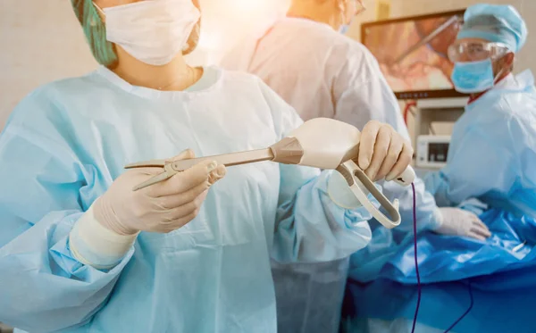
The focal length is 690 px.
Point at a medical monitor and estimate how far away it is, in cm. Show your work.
Location: (415, 53)
Opposite edges: (364, 23), (463, 95)
Size in the image = sqrt((463 - 364)^2 + (95 - 23)^2) = 122 px
True size: about 37.5 cm
Depth = focal length * true size / size in the image = 690 * 37.5 / 122 = 212.1 cm
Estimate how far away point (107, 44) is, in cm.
130.9
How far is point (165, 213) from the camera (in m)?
1.103
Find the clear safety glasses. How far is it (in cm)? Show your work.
Location: (475, 51)
Opposite edges: (448, 53), (508, 50)
Size in the image = sqrt((508 - 448)^2 + (53 - 50)^2) = 60 px
True size: about 16.3 cm
Depth = focal length * true size / size in the image = 690 * 16.3 / 60 = 187.4 cm
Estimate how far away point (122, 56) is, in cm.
132.4
